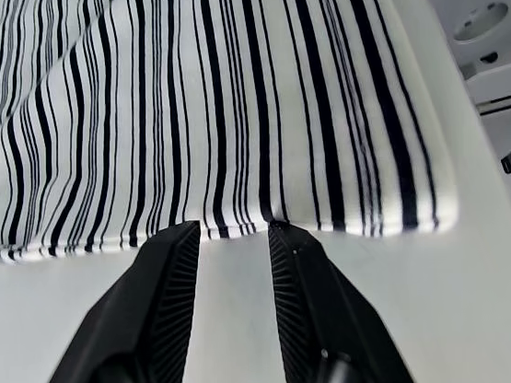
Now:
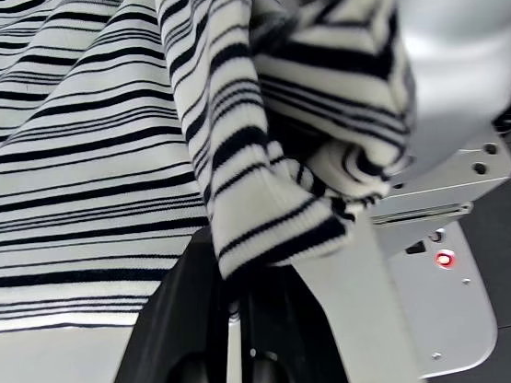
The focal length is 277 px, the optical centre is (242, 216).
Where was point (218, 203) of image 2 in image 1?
moved
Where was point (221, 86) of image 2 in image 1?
moved
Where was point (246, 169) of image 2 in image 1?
moved
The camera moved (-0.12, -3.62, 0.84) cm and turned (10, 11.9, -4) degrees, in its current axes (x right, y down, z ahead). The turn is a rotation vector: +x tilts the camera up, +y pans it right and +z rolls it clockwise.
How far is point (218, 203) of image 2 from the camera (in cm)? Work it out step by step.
Match in image 1: it moved, so can't triangulate
Estimated depth ~ 6.5 cm
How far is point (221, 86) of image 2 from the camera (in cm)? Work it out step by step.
Match in image 1: it moved, so can't triangulate
Estimated depth ~ 6.7 cm
